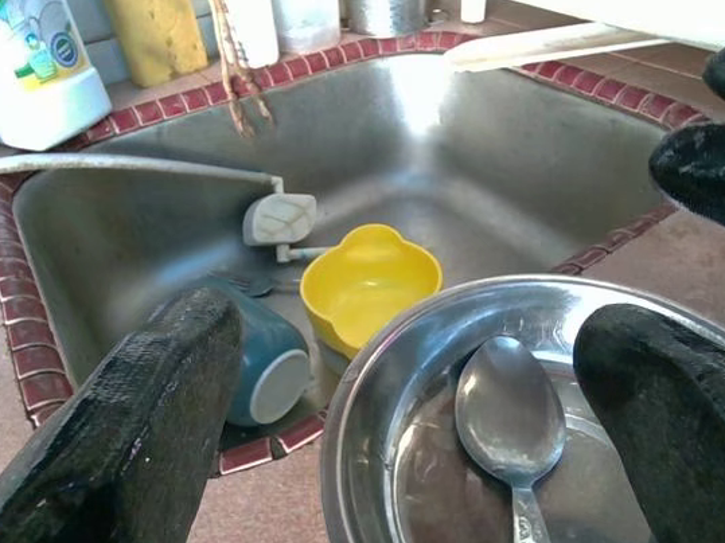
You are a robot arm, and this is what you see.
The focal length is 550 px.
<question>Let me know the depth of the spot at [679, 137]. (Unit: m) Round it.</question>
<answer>Approximately 0.13m</answer>
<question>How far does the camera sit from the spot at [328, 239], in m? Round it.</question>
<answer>Approximately 0.55m</answer>
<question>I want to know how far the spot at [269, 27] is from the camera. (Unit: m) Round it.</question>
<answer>Approximately 0.47m</answer>
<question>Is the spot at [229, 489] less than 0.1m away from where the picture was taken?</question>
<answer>No</answer>
